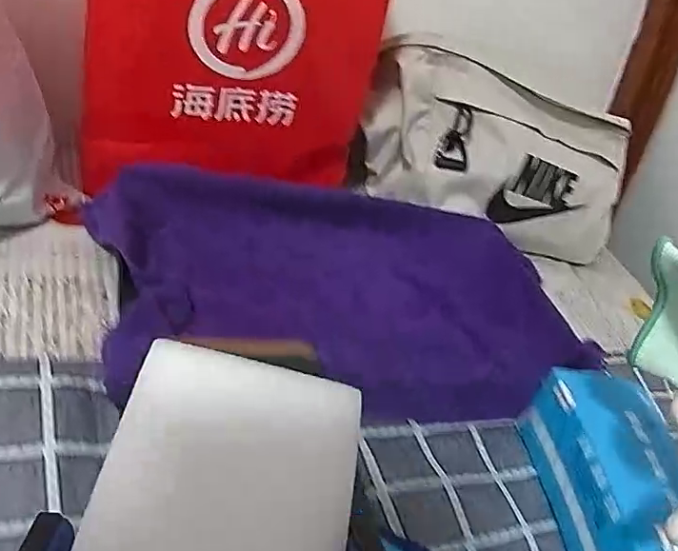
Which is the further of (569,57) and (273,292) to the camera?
(569,57)

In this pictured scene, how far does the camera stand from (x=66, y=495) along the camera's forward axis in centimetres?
22.8

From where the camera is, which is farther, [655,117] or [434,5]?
[655,117]

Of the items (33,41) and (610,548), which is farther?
(33,41)

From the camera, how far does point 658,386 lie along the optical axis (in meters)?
0.478

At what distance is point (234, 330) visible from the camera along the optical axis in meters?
0.354

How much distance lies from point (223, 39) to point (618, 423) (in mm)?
370

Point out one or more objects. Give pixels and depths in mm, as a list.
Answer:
- white sponge block [211, 537]: 94 mm

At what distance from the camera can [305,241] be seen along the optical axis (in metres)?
0.469

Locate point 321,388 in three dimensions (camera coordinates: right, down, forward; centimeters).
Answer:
(-0.4, 2.5, 12.8)

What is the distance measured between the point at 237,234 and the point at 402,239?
14.8 centimetres

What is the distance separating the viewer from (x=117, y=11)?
0.365 metres

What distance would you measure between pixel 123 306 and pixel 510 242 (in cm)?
41.3

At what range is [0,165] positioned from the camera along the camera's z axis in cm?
33.9

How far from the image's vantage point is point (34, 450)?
0.239 m

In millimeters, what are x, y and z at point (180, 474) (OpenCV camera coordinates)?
(-29, 37, 102)

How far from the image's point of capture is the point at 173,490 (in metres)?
0.099

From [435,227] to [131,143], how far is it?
26.9cm
